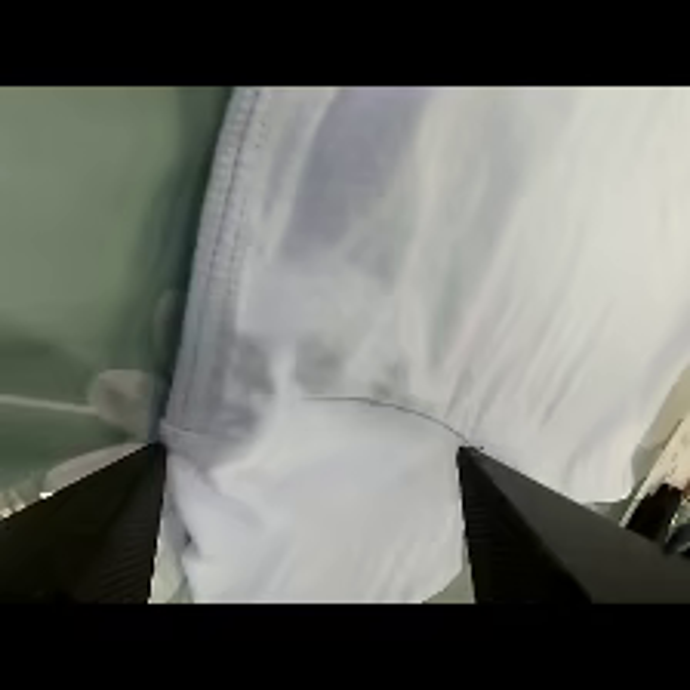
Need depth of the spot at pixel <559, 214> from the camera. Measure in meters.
0.310 meters
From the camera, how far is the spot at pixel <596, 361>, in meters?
0.450 meters
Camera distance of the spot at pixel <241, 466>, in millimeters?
214 millimeters
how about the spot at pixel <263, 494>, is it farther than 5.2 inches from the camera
yes
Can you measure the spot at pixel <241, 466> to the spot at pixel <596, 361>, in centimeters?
30.4 centimeters
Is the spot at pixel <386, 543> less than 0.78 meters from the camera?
yes
